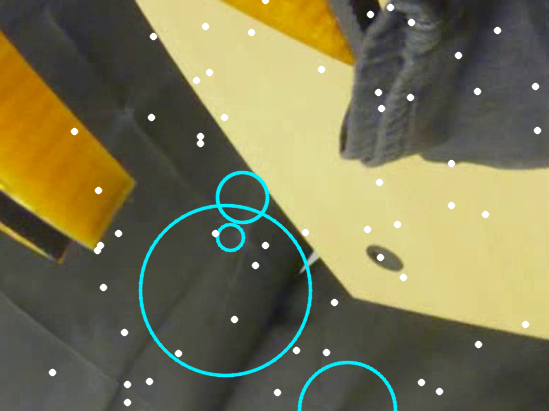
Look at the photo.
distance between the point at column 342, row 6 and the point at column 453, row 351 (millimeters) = 710
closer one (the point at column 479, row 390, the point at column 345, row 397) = point at column 479, row 390
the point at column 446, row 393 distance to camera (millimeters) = 628
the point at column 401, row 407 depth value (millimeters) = 650
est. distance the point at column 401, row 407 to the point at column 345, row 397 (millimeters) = 103
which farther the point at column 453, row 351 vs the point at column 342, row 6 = point at column 453, row 351
